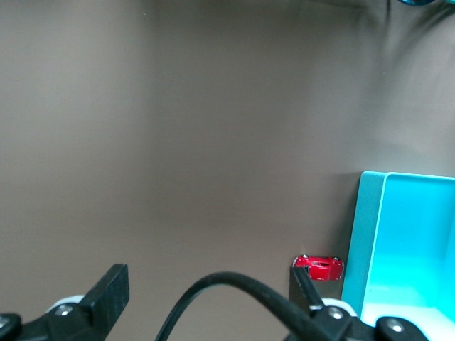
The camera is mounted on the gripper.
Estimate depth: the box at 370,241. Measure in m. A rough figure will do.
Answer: It's roughly 0.46 metres from the lens.
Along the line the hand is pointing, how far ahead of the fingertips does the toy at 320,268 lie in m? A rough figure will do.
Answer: 0.34 metres in the pointing direction.
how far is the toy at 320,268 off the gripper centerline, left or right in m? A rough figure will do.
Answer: 0.19 metres right, roughly.
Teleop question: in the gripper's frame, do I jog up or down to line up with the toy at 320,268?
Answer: You'd move down.
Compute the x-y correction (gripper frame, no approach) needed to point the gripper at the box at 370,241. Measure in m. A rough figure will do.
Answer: Move 0.25 metres right and 0.09 metres down.
